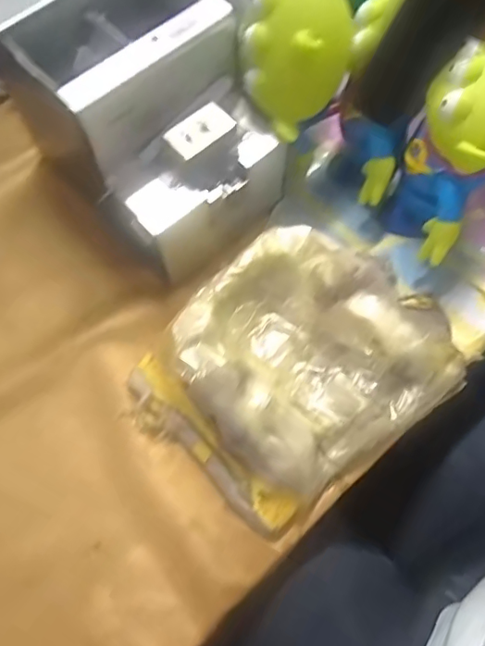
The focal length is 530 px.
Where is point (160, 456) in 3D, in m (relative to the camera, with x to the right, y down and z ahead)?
(-0.058, 0.095, 0.371)

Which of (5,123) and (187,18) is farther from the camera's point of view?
(5,123)

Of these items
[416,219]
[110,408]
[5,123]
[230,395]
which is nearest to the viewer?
[230,395]

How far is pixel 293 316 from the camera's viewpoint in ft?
1.284

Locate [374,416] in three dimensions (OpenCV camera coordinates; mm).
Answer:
(90, 64, 357)

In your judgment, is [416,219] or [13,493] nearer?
[13,493]

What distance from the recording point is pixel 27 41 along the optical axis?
36.7 cm

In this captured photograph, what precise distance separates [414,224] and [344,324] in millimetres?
122

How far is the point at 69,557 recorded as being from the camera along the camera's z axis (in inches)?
13.65

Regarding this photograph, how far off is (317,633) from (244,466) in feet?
0.463

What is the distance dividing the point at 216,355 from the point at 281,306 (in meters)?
0.076

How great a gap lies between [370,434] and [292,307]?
107 mm

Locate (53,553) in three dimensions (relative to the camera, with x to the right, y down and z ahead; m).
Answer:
(-0.127, 0.155, 0.349)

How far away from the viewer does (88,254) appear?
17.22 inches

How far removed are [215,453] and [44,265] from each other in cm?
21.6

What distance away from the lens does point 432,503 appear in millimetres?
448

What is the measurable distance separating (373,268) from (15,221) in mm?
303

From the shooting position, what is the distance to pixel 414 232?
1.458ft

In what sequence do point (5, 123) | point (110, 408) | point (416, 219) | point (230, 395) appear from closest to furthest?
point (230, 395) → point (110, 408) → point (416, 219) → point (5, 123)

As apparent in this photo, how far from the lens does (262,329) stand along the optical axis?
390 millimetres

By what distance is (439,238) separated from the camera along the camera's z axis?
1.265 feet

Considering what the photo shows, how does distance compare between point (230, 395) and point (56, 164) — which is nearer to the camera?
point (230, 395)

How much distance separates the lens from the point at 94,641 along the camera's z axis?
32.5cm
